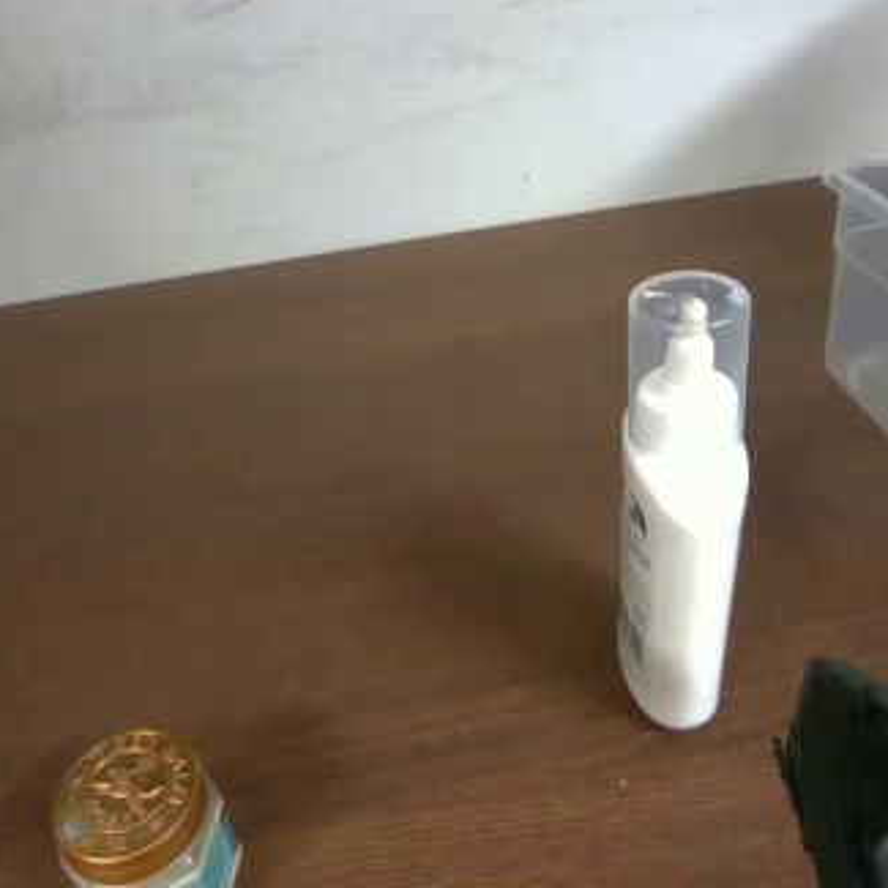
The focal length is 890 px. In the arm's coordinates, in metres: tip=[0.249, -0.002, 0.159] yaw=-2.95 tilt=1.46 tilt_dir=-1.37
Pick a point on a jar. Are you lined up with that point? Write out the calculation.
Jar: pixel (137, 815)
Spot straight below the gripper: below the picture
Offset right in the picture ≈ -0.072 m
Offset up in the picture ≈ 0.067 m
Picture right, in the arm's axes = (cos(yaw), sin(yaw)) = (cos(-2.95), sin(-2.95)) = (-0.982, -0.190)
Picture up, in the arm's axes = (-sin(yaw), cos(yaw)) = (0.190, -0.982)
Move = offset right × picture right + offset up × picture up = -0.072 × (-0.982, -0.190) + 0.067 × (0.190, -0.982) = (0.083, -0.052) m
New position = tip + move = (0.249, -0.002) + (0.083, -0.052) = (0.332, -0.054) m
Distance to move = √(0.083² + (-0.052)²) = 0.098 m
Lined up (within 0.02 m)? 0.098 ≥ 0.02, so no
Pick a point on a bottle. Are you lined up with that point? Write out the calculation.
Bottle: pixel (684, 460)
Spot straight below the gripper: below the picture
Offset right in the picture ≈ 0.073 m
Offset up in the picture ≈ 0.120 m
Picture right, in the arm's axes = (cos(yaw), sin(yaw)) = (cos(-2.95), sin(-2.95)) = (-0.982, -0.190)
Picture up, in the arm's axes = (-sin(yaw), cos(yaw)) = (0.190, -0.982)
Move = offset right × picture right + offset up × picture up = 0.073 × (-0.982, -0.190) + 0.120 × (0.190, -0.982) = (-0.049, -0.132) m
New position = tip + move = (0.249, -0.002) + (-0.049, -0.132) = (0.200, -0.134) m
Distance to move = √((-0.049)² + (-0.132)²) = 0.141 m
Lined up (within 0.02 m)? 0.141 ≥ 0.02, so no
